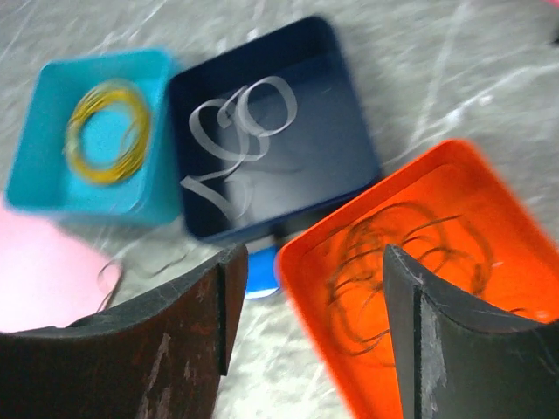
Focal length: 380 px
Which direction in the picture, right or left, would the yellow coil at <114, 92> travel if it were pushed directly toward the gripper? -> Right.
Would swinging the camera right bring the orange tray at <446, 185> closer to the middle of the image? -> Yes.
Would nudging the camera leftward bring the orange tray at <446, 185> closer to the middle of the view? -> No.
